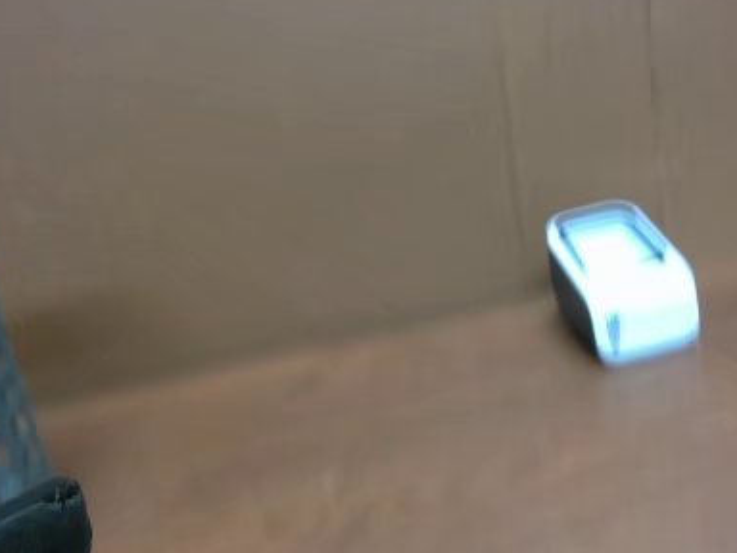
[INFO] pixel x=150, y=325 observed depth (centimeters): 65.0
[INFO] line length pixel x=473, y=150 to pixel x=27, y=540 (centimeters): 55.4
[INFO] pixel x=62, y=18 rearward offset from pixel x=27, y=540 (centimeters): 47.1
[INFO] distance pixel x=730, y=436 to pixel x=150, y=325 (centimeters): 53.0
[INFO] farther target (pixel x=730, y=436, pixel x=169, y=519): pixel x=169, y=519
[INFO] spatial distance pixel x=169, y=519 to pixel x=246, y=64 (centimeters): 38.3
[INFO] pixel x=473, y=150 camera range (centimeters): 59.6
